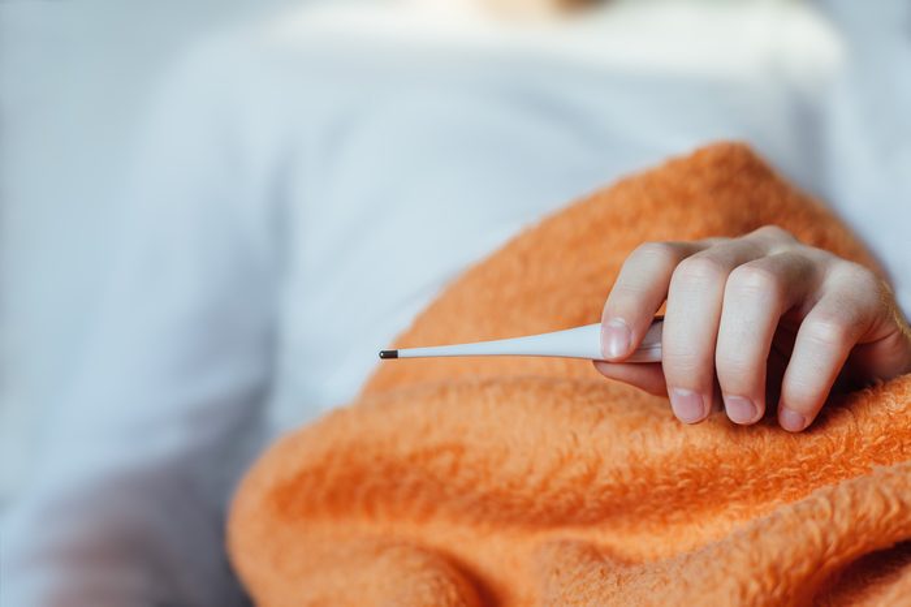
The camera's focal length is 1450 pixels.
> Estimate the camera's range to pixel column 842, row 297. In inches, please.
About 17.0 in
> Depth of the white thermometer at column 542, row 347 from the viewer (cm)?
About 43.4 cm
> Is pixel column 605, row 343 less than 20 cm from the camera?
No
